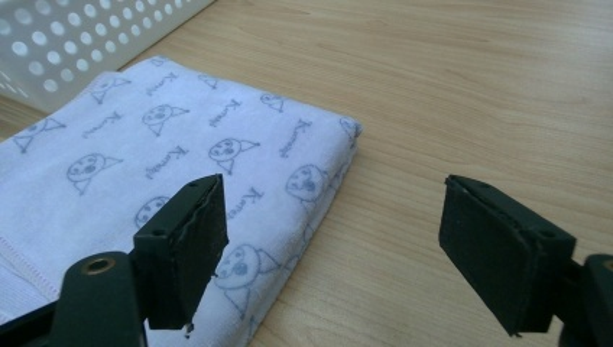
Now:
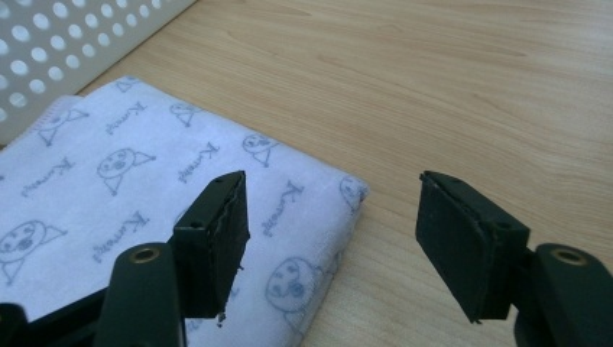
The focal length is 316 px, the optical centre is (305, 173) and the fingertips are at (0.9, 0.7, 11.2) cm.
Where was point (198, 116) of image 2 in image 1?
[222, 81]
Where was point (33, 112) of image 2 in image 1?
[81, 83]
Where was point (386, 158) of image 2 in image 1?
[376, 115]
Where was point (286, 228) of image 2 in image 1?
[299, 149]
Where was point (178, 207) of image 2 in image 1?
[210, 143]
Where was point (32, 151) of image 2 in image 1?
[87, 107]
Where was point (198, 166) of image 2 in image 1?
[225, 115]
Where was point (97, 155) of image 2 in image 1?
[141, 109]
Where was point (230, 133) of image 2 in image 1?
[249, 92]
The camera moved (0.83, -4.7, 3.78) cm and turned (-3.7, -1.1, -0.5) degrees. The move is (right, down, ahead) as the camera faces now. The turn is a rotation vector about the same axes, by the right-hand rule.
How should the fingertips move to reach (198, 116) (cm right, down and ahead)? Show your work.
In image 1: (222, 81)
Lens distortion: small
Without the rotation = (222, 81) rotated by (3.7, 1.1, 0.5) degrees = (228, 58)
Disparity in y = 58 - 116 = -58 px
Pixels from centre = 58 - 173 = -115 px
Depth = (focal length * move down - pixels from centre * move ahead) / disparity = (316 * (-4.7) - (-115) * 3.78) / (-58) = (-1485.2 - (-434.7)) / (-58) = -1050.5 / (-58) = 18.1 cm
Right of the camera = (x - centre x) * depth / focal length = (198 - 305) * 18.1 / 316 = -6.1 cm
Down from the camera = (y - centre y) * depth / focal length = (116 - 173) * 18.1 / 316 = -3.3 cm
Offset = (right, down, depth) - fingertips = (-6.1, -3.3, 18.1) - (0.9, 0.7, 11.2) = (-7.0, -4.0, 6.9) cm
Is that point where the fingertips would close? no
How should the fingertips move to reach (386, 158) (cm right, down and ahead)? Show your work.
In image 1: (376, 115)
Lens distortion: small
Without the rotation = (376, 115) rotated by (3.7, 1.1, 0.5) degrees = (384, 94)
Disparity in y = 94 - 158 = -64 px
Pixels from centre = 94 - 173 = -79 px
Depth = (focal length * move down - pixels from centre * move ahead) / disparity = (316 * (-4.7) - (-79) * 3.78) / (-64) = (-1485.2 - (-298.62)) / (-64) = -1186.58 / (-64) = 18.5 cm
Right of the camera = (x - centre x) * depth / focal length = (386 - 305) * 18.5 / 316 = 4.7 cm
Down from the camera = (y - centre y) * depth / focal length = (158 - 173) * 18.5 / 316 = -0.9 cm
Offset = (right, down, depth) - fingertips = (4.7, -0.9, 18.5) - (0.9, 0.7, 11.2) = (3.8, -1.6, 7.3) cm
Is that point where the fingertips would close? no
